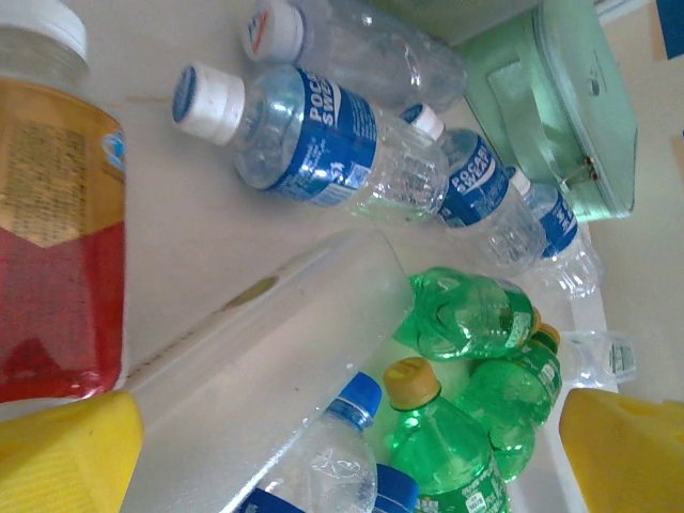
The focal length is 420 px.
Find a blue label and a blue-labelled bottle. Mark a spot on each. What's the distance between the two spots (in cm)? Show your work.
Blue label: pixel (328, 168), depth ≈ 19.8 cm
Blue-labelled bottle: pixel (307, 141), depth ≈ 18.6 cm
Difference across the image ≈ 1.3 cm
Depth difference = 19.8 − 18.6 = 1.2 cm
Straight-line distance = √(difference across the image² + depth difference²) = √(1.3² + 1.2²) = 1.8 cm
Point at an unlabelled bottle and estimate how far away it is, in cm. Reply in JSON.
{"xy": [347, 42], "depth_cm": 23.7}
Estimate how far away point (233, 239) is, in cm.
21.8
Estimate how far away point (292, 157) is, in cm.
18.7
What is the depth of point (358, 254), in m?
0.205
